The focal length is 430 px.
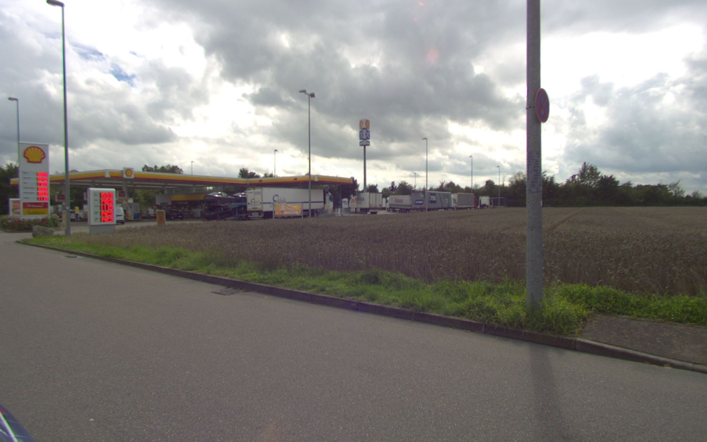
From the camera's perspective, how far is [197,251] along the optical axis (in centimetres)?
1284

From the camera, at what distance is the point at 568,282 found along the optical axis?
19.4ft

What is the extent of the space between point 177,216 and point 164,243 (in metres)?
48.9

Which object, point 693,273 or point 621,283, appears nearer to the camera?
point 693,273

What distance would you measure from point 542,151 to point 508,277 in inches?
78.0

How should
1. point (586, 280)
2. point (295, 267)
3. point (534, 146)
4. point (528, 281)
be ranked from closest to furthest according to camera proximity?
1. point (534, 146)
2. point (586, 280)
3. point (528, 281)
4. point (295, 267)

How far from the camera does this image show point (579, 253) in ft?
23.2

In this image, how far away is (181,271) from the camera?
33.1 ft

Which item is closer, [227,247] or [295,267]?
[295,267]

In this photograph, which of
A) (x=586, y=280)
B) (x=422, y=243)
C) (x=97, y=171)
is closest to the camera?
(x=586, y=280)

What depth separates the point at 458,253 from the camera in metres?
8.04

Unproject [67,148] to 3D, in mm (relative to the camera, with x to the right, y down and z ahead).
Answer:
(-15187, -3739, 22040)

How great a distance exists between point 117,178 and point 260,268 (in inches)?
1741

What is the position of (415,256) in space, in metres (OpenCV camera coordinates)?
(1.20, 0.67, 8.34)

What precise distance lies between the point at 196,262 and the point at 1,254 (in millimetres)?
10465

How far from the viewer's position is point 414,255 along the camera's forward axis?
8489 mm

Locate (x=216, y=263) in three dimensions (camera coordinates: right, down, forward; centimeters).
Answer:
(-333, 100, 1029)

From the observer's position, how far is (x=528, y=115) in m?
5.33

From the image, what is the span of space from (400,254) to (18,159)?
46.7 m

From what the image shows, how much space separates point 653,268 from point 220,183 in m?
58.1

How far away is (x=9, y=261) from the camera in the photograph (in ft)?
43.4

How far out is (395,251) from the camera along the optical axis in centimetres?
894

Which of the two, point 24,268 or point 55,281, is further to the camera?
point 24,268
